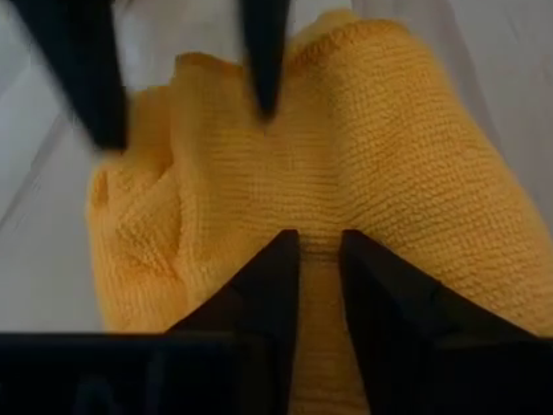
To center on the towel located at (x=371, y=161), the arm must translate right.
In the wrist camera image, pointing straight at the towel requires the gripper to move up.
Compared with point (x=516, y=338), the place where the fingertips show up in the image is higher.
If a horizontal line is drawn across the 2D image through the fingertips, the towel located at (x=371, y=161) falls above it.
